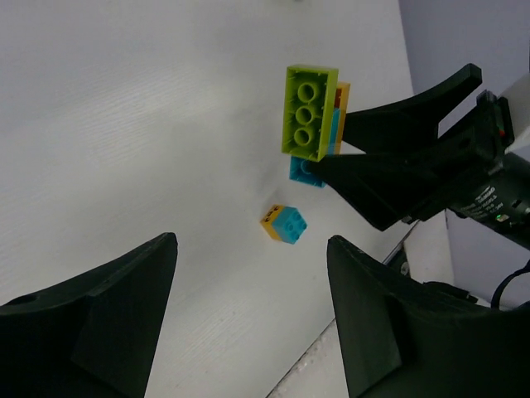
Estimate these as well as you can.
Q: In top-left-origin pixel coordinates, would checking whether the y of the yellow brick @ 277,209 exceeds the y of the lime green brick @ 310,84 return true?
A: Yes.
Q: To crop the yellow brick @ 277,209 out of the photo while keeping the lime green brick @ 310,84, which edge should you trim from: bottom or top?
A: Bottom.
